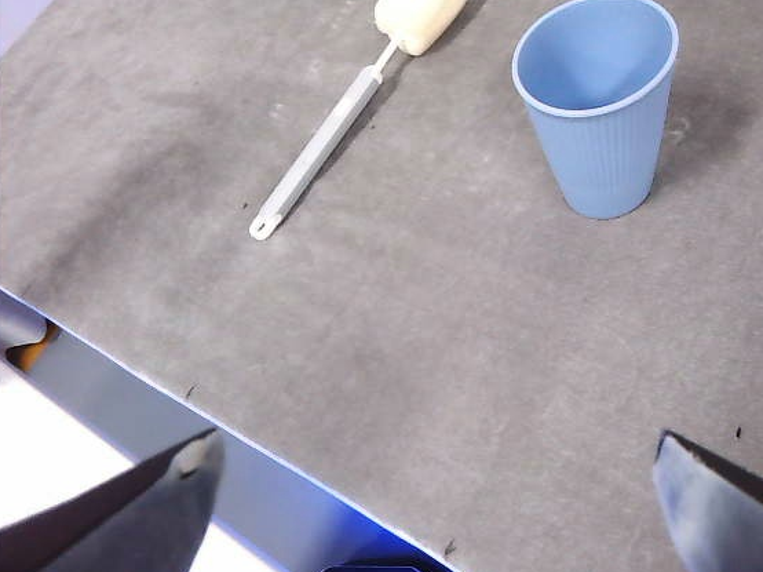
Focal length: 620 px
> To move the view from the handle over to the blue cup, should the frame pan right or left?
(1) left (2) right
(2) right
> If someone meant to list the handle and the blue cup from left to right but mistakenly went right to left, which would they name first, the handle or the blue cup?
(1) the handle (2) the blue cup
(2) the blue cup
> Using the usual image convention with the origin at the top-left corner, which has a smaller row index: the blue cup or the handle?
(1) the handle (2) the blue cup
(2) the blue cup
